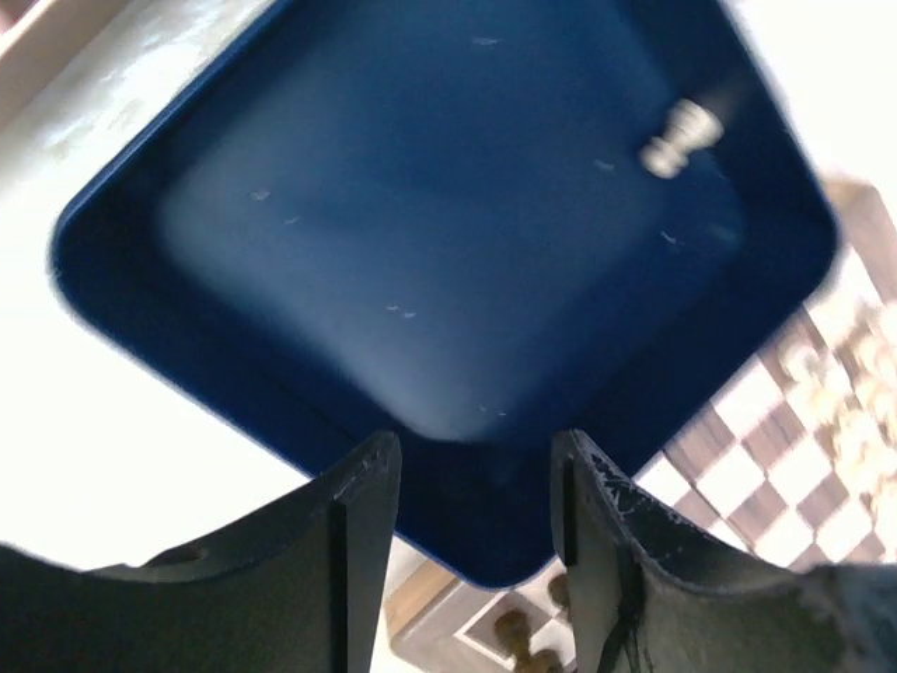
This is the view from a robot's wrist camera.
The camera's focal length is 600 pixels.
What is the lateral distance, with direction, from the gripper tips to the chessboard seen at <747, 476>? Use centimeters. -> For the chessboard seen at <747, 476>: 11.6 centimeters to the right.
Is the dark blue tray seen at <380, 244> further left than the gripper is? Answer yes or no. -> yes
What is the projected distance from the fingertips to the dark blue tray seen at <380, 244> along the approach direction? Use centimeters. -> 8.9 centimeters ahead.
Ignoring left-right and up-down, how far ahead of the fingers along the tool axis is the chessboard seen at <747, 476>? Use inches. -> Approximately 2.4 inches.
